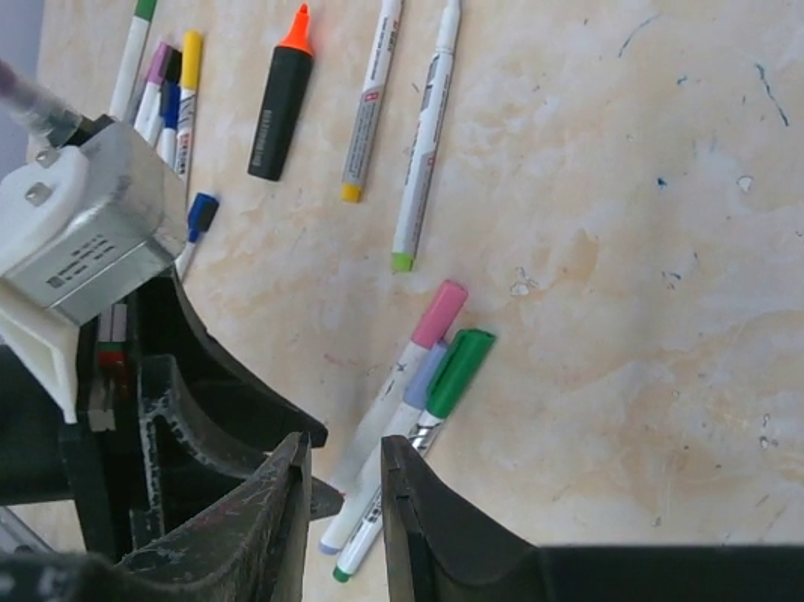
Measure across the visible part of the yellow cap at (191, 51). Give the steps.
Physical span ≈ 4.0 cm
Edges: (189, 87), (193, 32)
Apparent span = sqrt((193 - 189)^2 + (87 - 32)^2) = 55 px
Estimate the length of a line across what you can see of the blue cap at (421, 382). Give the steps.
Physical span ≈ 3.1 cm
Edges: (412, 407), (437, 342)
Apparent span = sqrt((437 - 412)^2 + (407 - 342)^2) = 70 px
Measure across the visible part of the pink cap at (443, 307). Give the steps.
Physical span ≈ 3.1 cm
Edges: (421, 345), (458, 285)
Apparent span = sqrt((458 - 421)^2 + (345 - 285)^2) = 70 px
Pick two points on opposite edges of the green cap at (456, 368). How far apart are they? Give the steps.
Physical span ≈ 4.1 cm
Edges: (432, 412), (480, 329)
Apparent span = sqrt((480 - 432)^2 + (412 - 329)^2) = 96 px
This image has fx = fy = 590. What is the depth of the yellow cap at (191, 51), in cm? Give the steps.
Depth = focal length * physical span / apparent span = 590 * 4.0 / 55 = 42.9 cm
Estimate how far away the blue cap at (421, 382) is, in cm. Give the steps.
Depth = focal length * physical span / apparent span = 590 * 3.1 / 70 = 26.1 cm
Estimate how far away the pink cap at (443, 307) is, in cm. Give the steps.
Depth = focal length * physical span / apparent span = 590 * 3.1 / 70 = 26.1 cm
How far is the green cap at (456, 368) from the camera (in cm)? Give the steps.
Depth = focal length * physical span / apparent span = 590 * 4.1 / 96 = 25.2 cm
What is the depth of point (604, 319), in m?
0.22
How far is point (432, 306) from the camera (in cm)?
26.0
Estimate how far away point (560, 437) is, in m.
0.23
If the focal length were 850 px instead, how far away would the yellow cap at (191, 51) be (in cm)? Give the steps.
Depth = focal length * physical span / apparent span = 850 * 4.0 / 55 = 61.8 cm
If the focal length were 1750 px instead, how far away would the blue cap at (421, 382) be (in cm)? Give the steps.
Depth = focal length * physical span / apparent span = 1750 * 3.1 / 70 = 77.5 cm
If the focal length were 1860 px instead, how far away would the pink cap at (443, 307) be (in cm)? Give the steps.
Depth = focal length * physical span / apparent span = 1860 * 3.1 / 70 = 82.4 cm
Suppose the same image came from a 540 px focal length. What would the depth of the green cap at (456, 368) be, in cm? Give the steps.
Depth = focal length * physical span / apparent span = 540 * 4.1 / 96 = 23.1 cm
